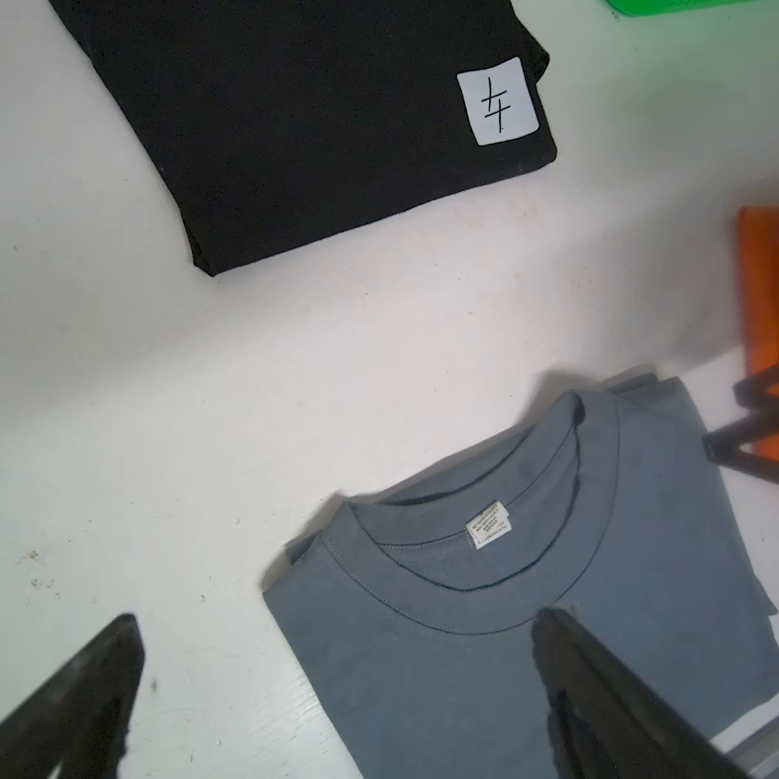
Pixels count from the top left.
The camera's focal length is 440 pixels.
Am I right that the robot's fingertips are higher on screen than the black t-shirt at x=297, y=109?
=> No.
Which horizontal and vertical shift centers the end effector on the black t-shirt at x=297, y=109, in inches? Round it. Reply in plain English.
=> Along its own axes, the gripper should go toward the black t-shirt at x=297, y=109 by 1 in left and 4 in up.
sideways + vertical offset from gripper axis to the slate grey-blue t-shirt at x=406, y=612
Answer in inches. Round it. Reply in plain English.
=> To center the slate grey-blue t-shirt at x=406, y=612 on the tool axis, the gripper moves 1 in right and 6 in down.
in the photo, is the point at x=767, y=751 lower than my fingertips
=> Yes.
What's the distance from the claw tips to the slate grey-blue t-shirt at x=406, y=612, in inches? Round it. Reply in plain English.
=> Distance from the claw tips to the slate grey-blue t-shirt at x=406, y=612 is estimated at 7 in.
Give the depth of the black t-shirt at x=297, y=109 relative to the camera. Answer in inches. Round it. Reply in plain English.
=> The depth of the black t-shirt at x=297, y=109 is 11 in.
